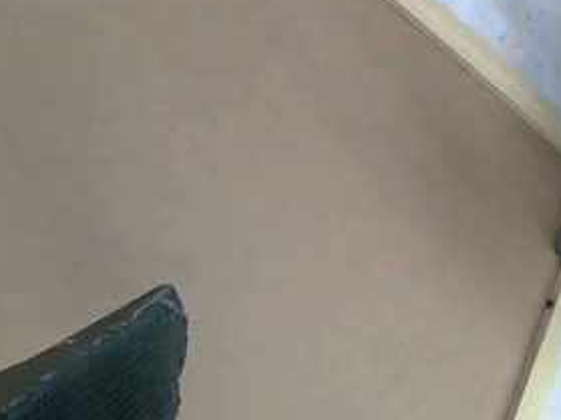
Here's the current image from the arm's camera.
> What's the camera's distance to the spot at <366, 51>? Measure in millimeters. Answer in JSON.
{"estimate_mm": 390}
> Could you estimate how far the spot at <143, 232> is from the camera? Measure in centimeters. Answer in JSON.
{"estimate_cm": 33.7}
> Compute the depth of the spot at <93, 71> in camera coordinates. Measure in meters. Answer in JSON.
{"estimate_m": 0.335}
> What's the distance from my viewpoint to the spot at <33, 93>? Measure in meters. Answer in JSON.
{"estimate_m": 0.326}
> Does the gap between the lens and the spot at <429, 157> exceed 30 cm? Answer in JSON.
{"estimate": true}
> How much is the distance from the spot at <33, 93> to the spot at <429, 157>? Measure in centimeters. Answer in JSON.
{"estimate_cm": 17.2}
